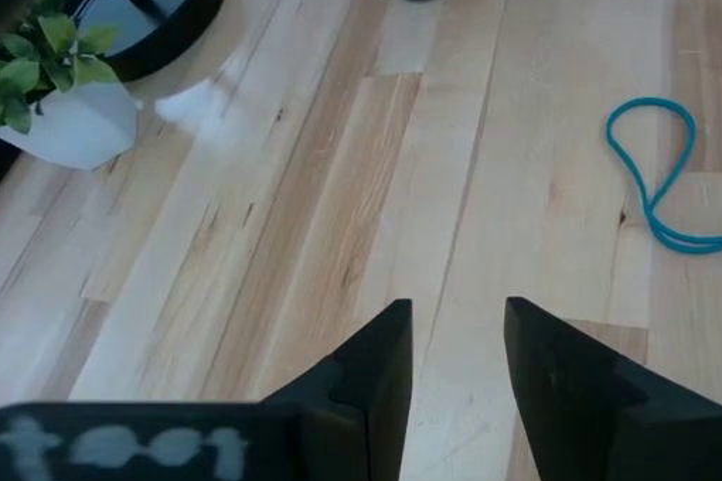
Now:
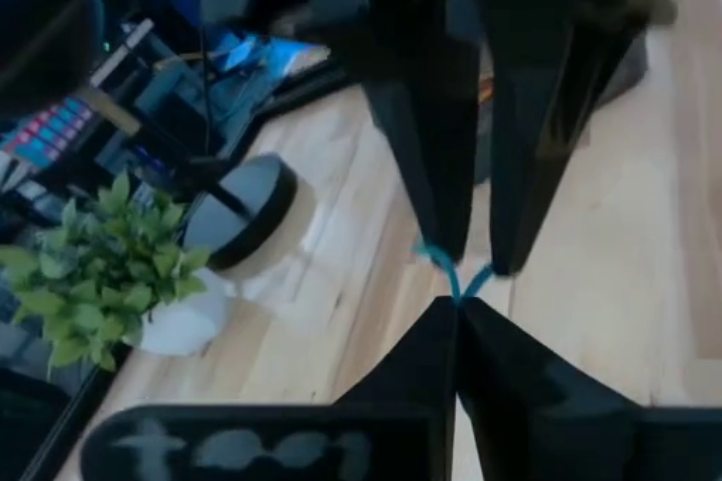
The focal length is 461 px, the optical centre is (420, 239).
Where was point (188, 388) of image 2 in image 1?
[93, 208]
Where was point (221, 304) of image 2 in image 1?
[130, 115]
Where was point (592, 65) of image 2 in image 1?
moved
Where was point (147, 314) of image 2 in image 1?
[35, 104]
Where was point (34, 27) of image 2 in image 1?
out of view
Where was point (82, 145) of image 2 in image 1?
out of view
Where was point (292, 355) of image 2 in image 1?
[223, 170]
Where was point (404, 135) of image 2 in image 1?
out of view
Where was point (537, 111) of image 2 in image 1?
out of view
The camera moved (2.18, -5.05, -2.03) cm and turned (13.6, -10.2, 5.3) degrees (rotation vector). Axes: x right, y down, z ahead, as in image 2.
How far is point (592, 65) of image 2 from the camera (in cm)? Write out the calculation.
Match in image 1: it moved, so can't triangulate
Depth: about 11.3 cm
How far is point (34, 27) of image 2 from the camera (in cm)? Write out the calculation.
Match in image 1: out of view, so can't triangulate
Depth: about 32.3 cm
